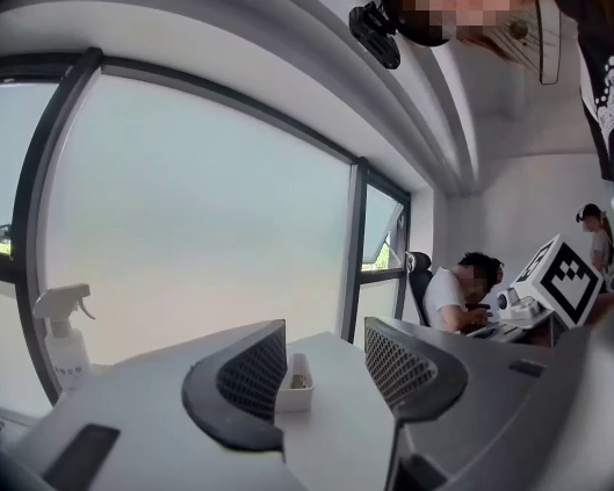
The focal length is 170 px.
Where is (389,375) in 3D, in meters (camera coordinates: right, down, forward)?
(0.045, 0.075, 0.081)

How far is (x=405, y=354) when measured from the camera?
0.07 metres

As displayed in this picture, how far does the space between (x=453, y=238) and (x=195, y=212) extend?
2786 millimetres

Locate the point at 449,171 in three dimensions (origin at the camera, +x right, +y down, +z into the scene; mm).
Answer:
(1440, -750, 1350)

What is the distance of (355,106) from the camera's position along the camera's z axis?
690 mm

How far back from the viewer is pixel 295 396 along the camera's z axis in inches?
10.85

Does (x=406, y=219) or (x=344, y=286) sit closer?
(x=344, y=286)

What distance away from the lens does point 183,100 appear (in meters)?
0.55

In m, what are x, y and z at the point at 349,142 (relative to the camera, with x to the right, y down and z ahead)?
(0.263, -0.657, 0.981)

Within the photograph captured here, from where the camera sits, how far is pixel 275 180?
0.86m

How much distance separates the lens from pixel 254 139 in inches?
30.43

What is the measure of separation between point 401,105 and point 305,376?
1.35 m

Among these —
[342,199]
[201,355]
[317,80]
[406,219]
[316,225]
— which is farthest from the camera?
[406,219]

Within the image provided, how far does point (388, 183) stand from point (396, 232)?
0.61 m

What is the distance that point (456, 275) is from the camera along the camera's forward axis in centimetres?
90.8

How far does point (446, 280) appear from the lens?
89.4 cm

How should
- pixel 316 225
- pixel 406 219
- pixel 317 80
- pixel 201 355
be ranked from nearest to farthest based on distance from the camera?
1. pixel 201 355
2. pixel 317 80
3. pixel 316 225
4. pixel 406 219

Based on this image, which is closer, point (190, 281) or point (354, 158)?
point (190, 281)

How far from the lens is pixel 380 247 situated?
1662 millimetres

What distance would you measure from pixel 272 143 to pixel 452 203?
2.52 metres

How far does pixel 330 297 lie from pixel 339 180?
80.3 cm

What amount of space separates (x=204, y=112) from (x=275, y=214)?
1.945 feet
